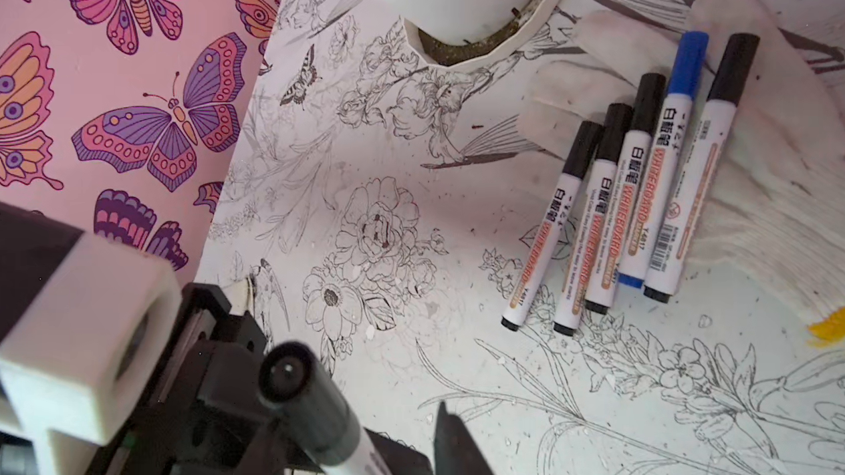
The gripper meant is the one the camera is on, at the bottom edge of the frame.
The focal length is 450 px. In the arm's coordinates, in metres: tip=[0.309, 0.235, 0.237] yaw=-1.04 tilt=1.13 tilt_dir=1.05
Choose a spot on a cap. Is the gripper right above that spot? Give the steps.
Cap: pixel (317, 405)
Spot straight below the gripper: (673, 430)
Offset right in the picture ≈ -0.003 m
Offset up in the picture ≈ 0.007 m
Picture right, in the arm's axes = (cos(yaw), sin(yaw)) = (cos(-1.04), sin(-1.04)) = (0.506, -0.862)
Picture up, in the arm's axes = (-sin(yaw), cos(yaw)) = (0.862, 0.506)
Move = offset right · picture right + offset up · picture up = -0.003 · (0.506, -0.862) + 0.007 · (0.862, 0.506) = (0.005, 0.006) m
New position = tip + move = (0.309, 0.235) + (0.005, 0.006) = (0.314, 0.241) m
Length of the move = √(0.005² + 0.006²) = 0.008 m
Lined up (within 0.02 m)? 0.008 < 0.02, so yes
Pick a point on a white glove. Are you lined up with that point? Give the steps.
White glove: pixel (812, 211)
Spot straight below the gripper: (673, 430)
Offset right in the picture ≈ 0.081 m
Offset up in the picture ≈ 0.088 m
Picture right, in the arm's axes = (cos(yaw), sin(yaw)) = (cos(-1.04), sin(-1.04)) = (0.506, -0.862)
Picture up, in the arm's axes = (-sin(yaw), cos(yaw)) = (0.862, 0.506)
Move = offset right · picture right + offset up · picture up = 0.081 · (0.506, -0.862) + 0.088 · (0.862, 0.506) = (0.117, -0.025) m
New position = tip + move = (0.309, 0.235) + (0.117, -0.025) = (0.426, 0.210) m
Length of the move = √(0.117² + (-0.025)²) = 0.120 m
Lined up (within 0.02 m)? 0.120 ≥ 0.02, so no
